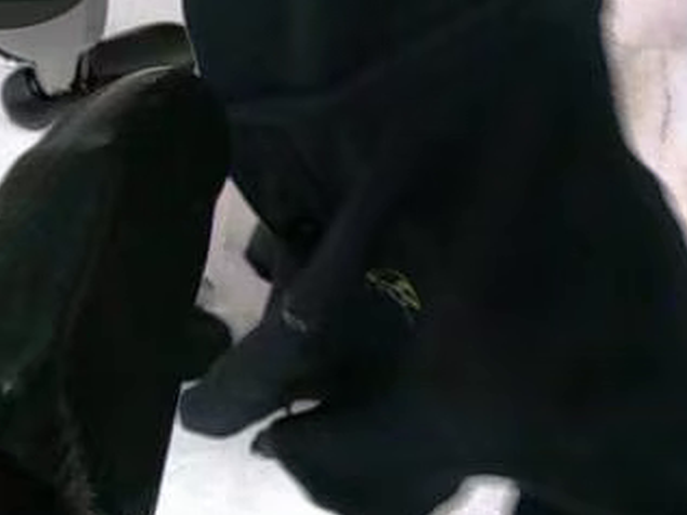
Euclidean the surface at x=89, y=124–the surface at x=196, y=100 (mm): 17
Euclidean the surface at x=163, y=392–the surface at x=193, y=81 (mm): 34
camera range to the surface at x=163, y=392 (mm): 84
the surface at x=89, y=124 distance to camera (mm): 80
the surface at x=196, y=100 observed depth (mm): 94
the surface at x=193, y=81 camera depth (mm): 97
